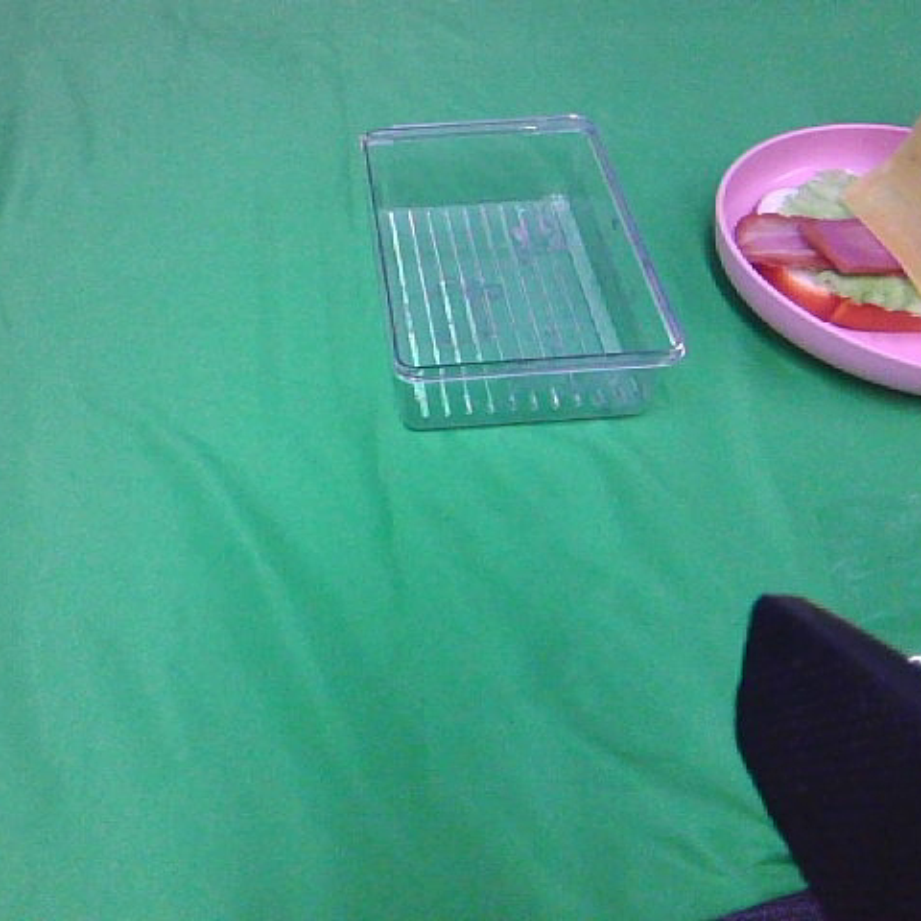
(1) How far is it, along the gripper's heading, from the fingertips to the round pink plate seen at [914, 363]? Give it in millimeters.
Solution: 323 millimeters.
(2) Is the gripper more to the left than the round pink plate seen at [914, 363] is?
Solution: Yes.
